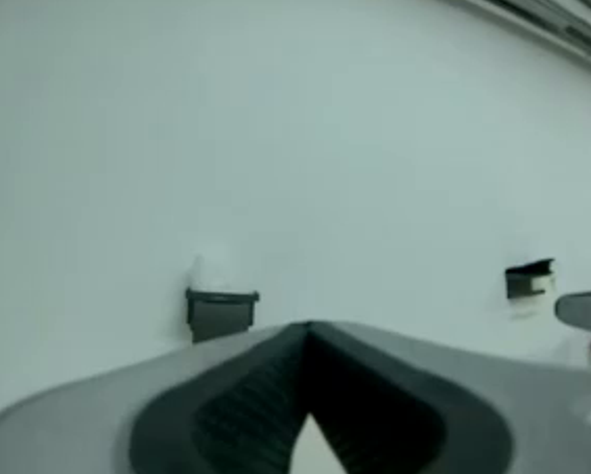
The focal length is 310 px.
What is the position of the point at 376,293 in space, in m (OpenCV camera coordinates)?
(0.287, 0.204, 1.118)

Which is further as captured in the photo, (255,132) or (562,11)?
(562,11)

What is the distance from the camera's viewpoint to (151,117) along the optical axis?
0.96 meters

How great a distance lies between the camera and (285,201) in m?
1.07

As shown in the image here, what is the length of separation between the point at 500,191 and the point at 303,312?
1083 millimetres

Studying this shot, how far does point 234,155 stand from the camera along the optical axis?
1.04 meters

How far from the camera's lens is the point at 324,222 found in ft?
3.59

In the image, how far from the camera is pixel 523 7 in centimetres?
158.6

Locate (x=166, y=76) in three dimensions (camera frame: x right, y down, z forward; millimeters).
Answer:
(-481, -574, 996)

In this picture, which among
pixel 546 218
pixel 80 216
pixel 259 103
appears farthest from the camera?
pixel 546 218

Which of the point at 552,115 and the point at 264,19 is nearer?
the point at 264,19

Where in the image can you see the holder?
[220, 312]

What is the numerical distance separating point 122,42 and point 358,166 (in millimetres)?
1041

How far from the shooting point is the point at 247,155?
105.1 cm

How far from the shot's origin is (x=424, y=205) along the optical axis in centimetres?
121.5

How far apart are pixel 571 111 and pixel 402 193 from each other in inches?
66.51

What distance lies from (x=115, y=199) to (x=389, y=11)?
61.46 inches

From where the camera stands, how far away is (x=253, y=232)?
1.03 m
